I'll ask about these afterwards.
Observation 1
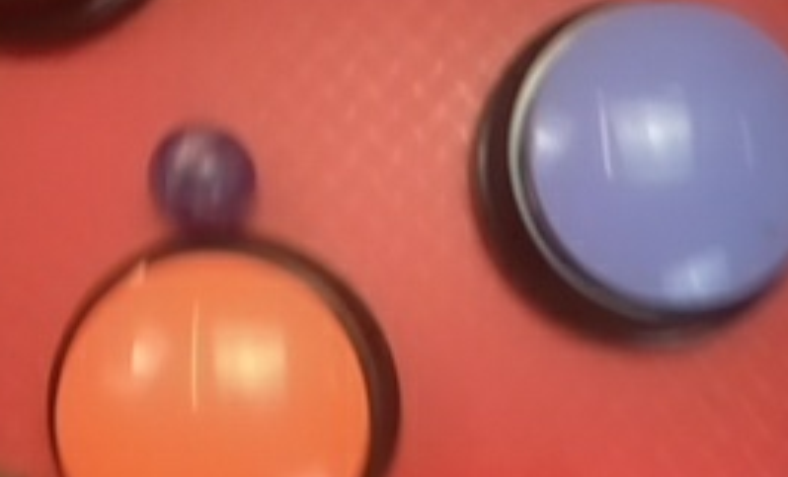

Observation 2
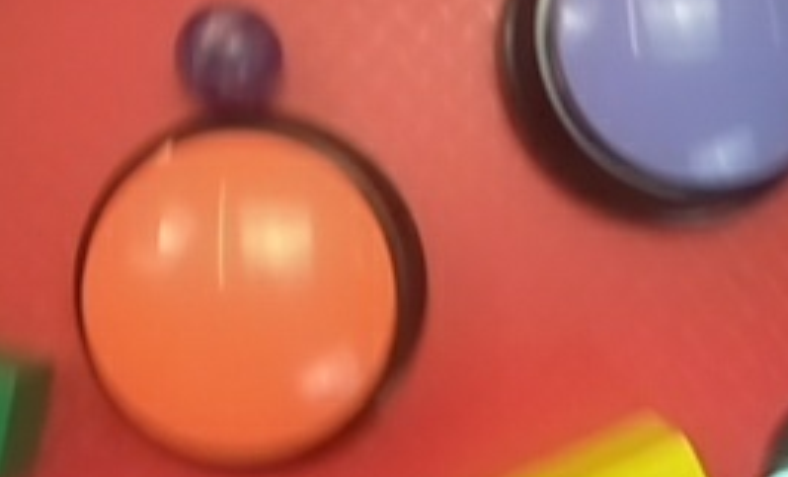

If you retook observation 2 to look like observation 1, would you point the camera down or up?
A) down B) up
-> B) up
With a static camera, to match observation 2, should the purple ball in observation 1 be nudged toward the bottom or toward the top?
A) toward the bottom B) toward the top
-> B) toward the top
